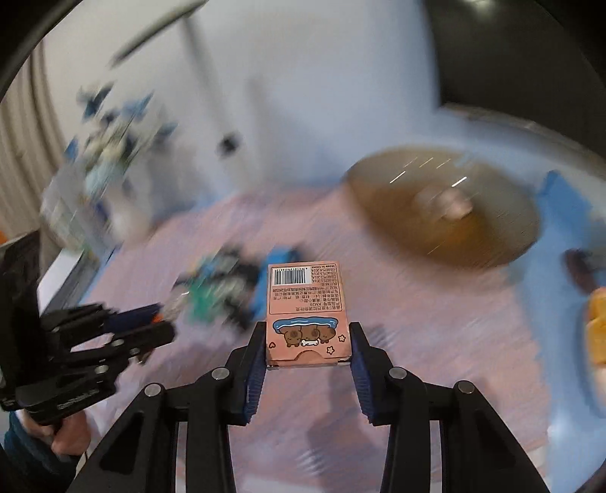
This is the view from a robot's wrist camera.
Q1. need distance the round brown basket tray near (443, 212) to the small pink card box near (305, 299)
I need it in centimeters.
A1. 28.7 centimeters

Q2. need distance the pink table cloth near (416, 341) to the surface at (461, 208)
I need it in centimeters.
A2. 22.3 centimeters

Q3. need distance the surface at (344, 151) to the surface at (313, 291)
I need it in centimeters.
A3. 38.5 centimeters

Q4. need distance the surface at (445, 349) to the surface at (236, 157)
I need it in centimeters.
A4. 40.6 centimeters

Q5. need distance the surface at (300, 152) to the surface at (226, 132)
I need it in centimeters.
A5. 16.1 centimeters

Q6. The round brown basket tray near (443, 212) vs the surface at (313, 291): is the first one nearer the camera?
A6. no

